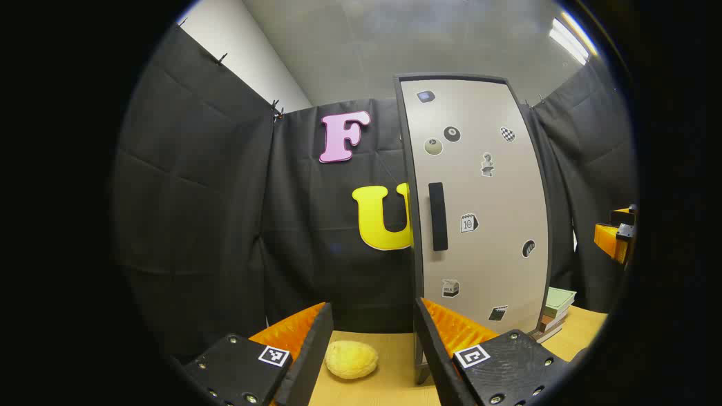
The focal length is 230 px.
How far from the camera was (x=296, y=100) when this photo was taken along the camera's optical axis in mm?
2458

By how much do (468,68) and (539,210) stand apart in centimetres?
259.3

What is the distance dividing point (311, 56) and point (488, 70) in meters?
2.231

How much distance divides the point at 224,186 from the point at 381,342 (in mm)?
1079

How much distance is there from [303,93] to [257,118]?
1.902 metres

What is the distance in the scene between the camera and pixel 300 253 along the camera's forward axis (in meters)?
0.957

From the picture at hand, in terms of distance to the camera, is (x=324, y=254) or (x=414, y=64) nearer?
(x=324, y=254)

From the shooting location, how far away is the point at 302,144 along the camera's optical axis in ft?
3.778

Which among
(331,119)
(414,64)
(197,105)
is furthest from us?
(414,64)

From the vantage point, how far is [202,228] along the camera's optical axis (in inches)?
30.73

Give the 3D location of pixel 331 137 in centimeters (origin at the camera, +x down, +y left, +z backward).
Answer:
(-38.9, 16.0, -110.6)

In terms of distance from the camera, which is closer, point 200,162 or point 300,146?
point 200,162

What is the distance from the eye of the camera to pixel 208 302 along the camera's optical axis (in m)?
0.682

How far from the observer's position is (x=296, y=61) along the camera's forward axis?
2.203 m

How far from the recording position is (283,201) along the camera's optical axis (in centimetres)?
106.2

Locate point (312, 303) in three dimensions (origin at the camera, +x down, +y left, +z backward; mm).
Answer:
(518, 224, -886)

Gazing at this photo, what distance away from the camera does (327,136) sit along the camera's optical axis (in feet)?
3.665

